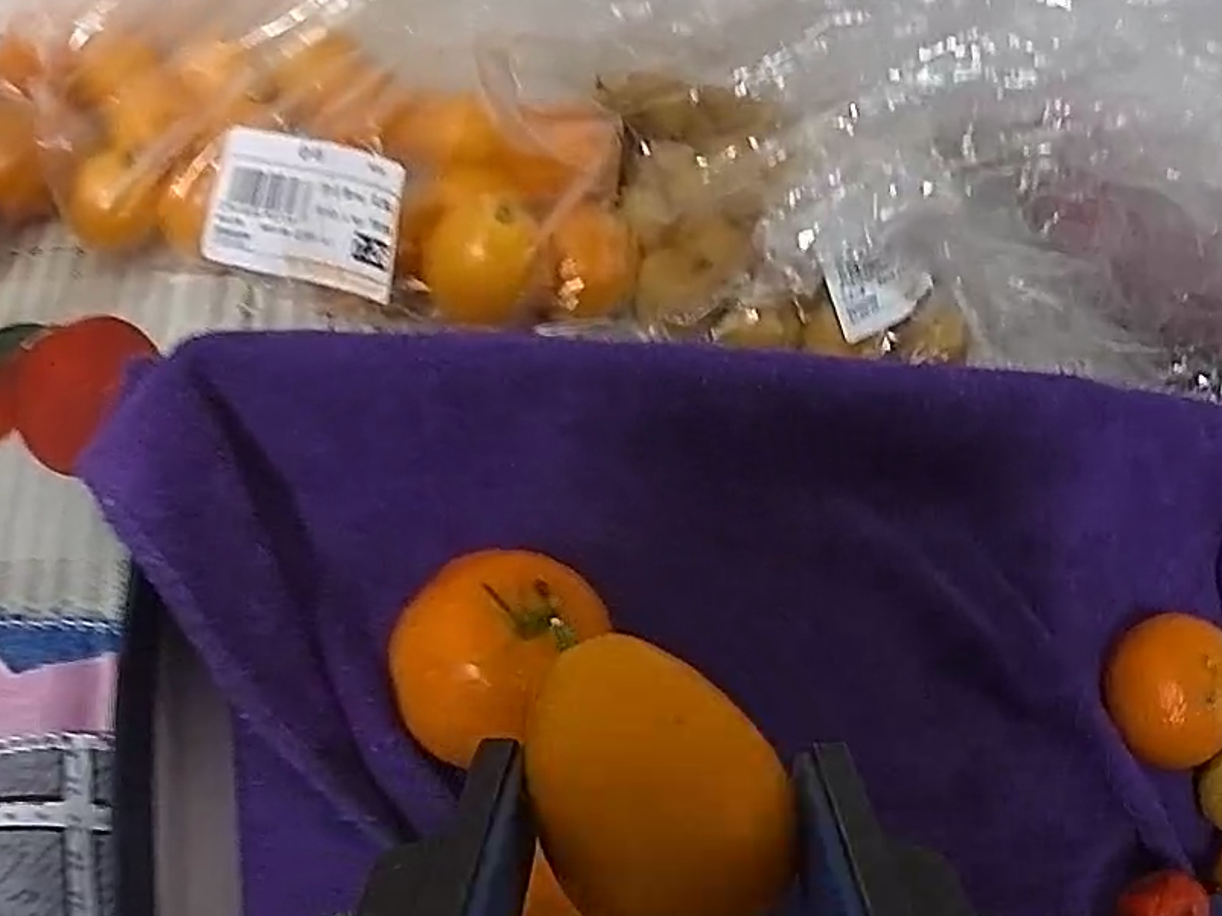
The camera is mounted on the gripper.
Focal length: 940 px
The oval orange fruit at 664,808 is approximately 0.039 m in width.
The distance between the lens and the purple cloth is 0.236 m.
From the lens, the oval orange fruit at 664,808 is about 0.104 m away.
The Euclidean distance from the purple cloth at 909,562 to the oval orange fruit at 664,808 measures 0.148 m.
